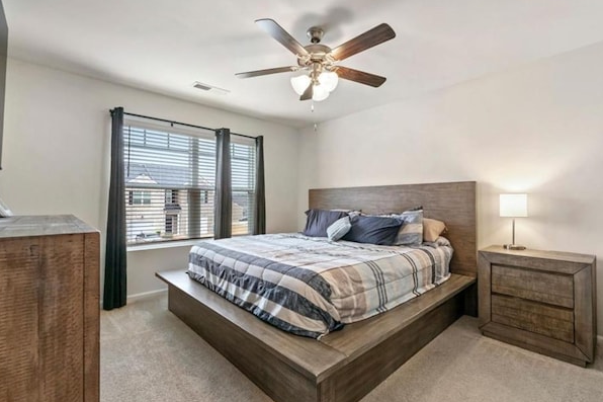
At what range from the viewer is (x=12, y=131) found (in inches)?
112

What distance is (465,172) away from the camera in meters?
3.22

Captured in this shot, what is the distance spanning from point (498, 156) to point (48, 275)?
3553mm

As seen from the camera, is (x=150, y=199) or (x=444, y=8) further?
(x=150, y=199)

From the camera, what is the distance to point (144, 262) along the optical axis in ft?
11.7

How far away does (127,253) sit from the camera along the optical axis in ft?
11.3

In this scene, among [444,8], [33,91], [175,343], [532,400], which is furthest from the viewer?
[33,91]

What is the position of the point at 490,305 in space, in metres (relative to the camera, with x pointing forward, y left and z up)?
(2.55, -1.69, -0.93)

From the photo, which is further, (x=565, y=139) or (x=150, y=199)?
(x=150, y=199)

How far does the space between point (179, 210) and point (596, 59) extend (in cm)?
460

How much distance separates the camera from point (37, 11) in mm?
2139

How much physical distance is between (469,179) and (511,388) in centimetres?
204

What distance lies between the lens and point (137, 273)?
11.5 ft

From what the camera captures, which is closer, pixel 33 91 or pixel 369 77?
pixel 369 77

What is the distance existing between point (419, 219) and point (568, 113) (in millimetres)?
1582

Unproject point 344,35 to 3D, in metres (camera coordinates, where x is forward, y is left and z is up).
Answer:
(2.35, -0.35, 1.32)

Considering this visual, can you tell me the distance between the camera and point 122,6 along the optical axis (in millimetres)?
2071

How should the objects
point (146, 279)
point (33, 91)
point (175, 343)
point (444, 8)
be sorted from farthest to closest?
1. point (146, 279)
2. point (33, 91)
3. point (175, 343)
4. point (444, 8)

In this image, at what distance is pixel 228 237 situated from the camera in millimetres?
4155

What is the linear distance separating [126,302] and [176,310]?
82 cm

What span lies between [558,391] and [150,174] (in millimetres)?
4278

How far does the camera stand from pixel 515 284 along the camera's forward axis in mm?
2419

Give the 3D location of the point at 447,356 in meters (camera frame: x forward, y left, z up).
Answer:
(2.20, -1.13, -1.20)
